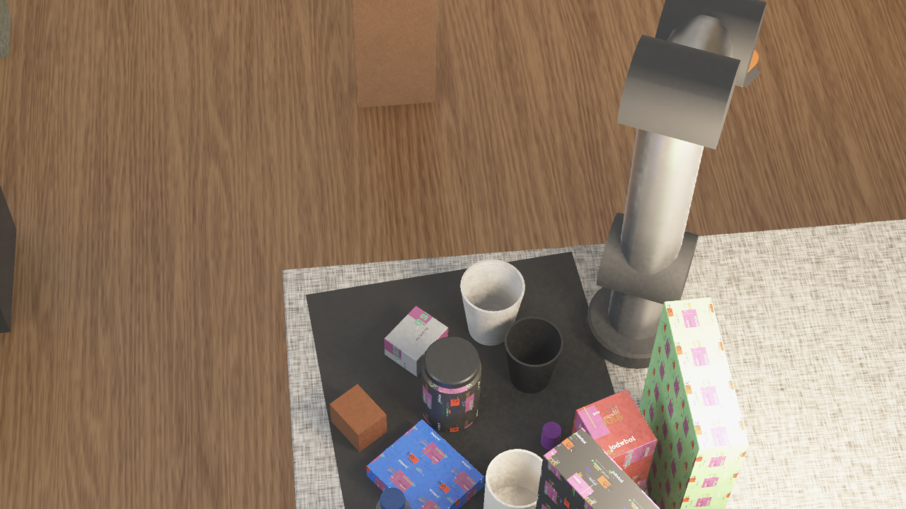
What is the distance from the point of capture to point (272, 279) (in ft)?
10.38

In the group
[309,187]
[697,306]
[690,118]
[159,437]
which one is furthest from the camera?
[309,187]

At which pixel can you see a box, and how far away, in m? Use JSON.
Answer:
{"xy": [691, 411], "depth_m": 1.699}

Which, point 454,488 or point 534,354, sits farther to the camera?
point 534,354

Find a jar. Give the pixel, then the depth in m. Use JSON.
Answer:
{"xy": [451, 384], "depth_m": 1.924}

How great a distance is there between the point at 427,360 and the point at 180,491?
110.5 centimetres

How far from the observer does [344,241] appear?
322.0 centimetres

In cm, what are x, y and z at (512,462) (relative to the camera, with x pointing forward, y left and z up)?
(192.7, -7.4, -25.9)

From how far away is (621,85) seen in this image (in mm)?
3475

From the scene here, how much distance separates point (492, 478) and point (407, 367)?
0.721 ft

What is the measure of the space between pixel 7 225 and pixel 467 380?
1528 mm

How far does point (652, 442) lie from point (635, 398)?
27.1cm

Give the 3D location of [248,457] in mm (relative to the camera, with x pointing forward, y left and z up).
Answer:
(2932, 387, -385)

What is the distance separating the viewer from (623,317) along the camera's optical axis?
6.691ft

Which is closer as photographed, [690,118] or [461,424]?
[690,118]

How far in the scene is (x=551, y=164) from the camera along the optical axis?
3.34 meters

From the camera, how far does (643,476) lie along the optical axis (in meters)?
1.86

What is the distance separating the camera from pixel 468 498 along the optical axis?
1967mm

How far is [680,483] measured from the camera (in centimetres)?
178.2
